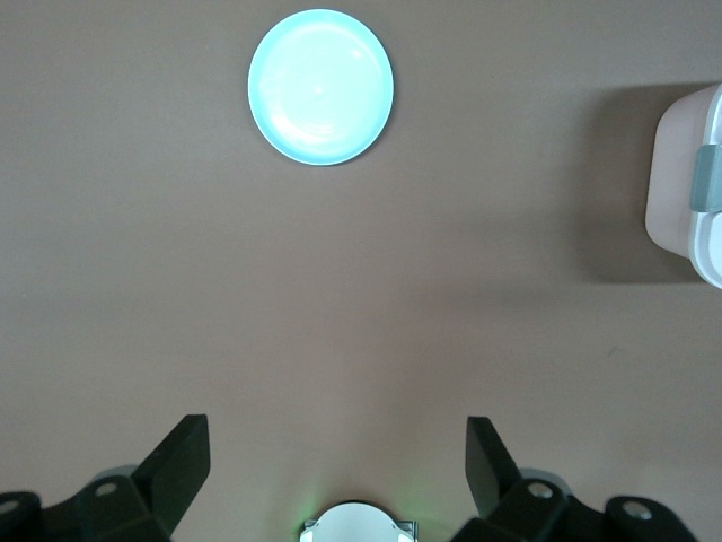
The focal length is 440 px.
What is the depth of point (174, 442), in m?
0.13
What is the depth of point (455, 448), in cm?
68.1
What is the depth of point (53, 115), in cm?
59.0
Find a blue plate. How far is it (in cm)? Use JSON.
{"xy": [319, 73], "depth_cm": 55.8}
